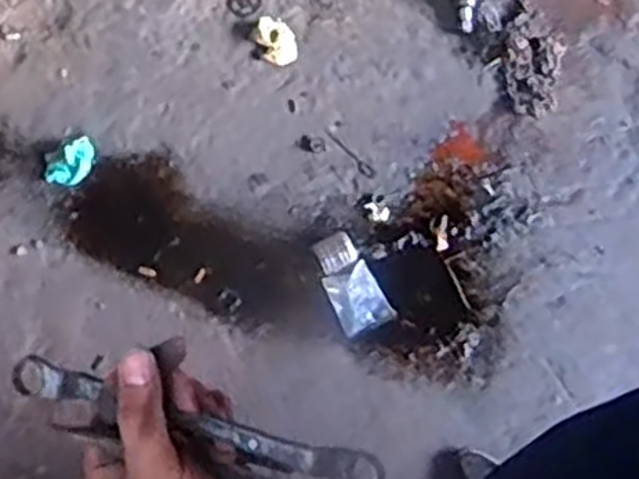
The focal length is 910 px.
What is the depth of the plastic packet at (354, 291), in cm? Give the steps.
Endpoints: (325, 237), (374, 330)
Actual size ≈ 19.5 cm
Apparent size = √((374 − 325)² + (330 − 237)²) = 105 px
Depth = focal length × actual size ÷ apparent size = 910 × 19.5 ÷ 105 = 169.0 cm
